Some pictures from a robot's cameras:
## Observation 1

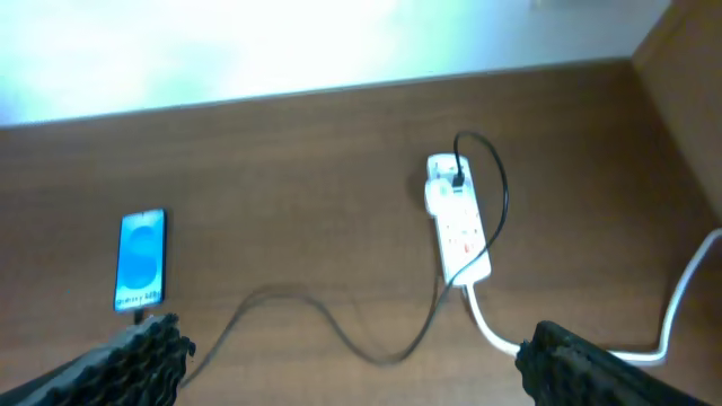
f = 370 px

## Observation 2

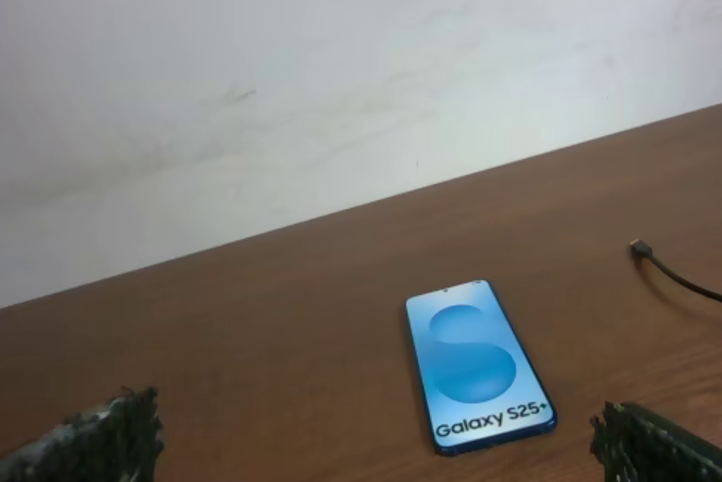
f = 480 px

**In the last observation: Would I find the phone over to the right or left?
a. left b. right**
b

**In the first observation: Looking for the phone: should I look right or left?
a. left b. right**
a

